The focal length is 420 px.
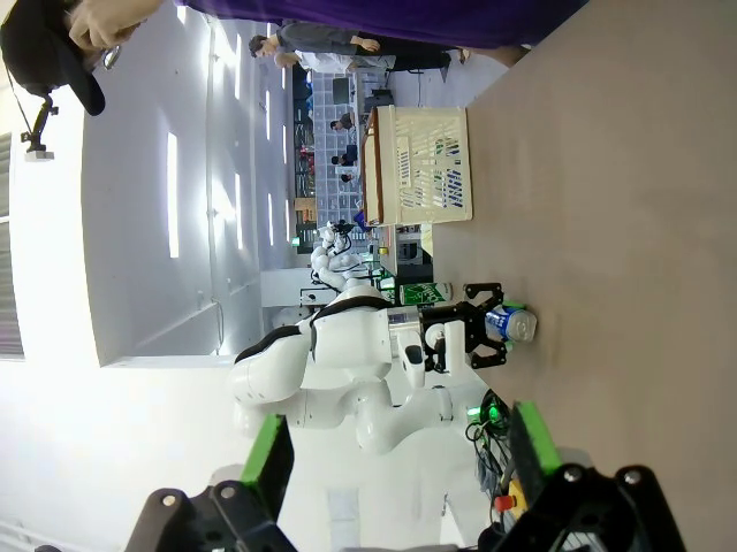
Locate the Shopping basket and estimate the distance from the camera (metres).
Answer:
(419, 165), 0.803 metres

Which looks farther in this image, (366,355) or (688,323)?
(366,355)

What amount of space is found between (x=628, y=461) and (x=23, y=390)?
2327mm

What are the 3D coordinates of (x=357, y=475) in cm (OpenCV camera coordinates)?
(-1.1, 71.2, 149.6)

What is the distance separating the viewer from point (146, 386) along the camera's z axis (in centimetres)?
154.8

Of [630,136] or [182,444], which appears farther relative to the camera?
[182,444]

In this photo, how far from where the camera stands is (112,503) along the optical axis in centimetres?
154.0

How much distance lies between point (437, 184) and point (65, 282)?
2073mm

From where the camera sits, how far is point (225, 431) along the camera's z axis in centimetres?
152.4

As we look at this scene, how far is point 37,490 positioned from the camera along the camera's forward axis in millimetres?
1547

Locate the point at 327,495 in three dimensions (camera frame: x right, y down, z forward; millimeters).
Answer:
(-128, 800, 1492)

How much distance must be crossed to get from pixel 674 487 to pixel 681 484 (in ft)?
0.038

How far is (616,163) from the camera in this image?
395 mm

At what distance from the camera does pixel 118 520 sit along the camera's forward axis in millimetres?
1538

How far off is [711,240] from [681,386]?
0.139 m

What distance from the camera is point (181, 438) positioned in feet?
5.030

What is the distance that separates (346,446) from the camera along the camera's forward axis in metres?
1.490

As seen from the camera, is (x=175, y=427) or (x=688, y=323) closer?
(x=688, y=323)
